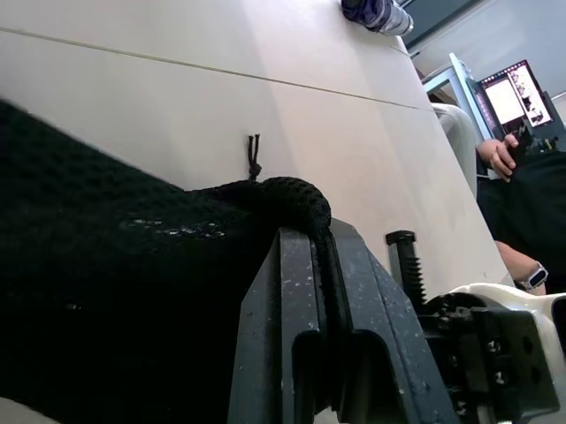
**The surface at (x=472, y=201) is how far from the camera (mm)?**
~575 mm

**The surface at (x=172, y=66) is how far from the camera (mm)?**
~192 mm

**The surface at (x=462, y=324) is how far from the camera (mm)?**
~133 mm

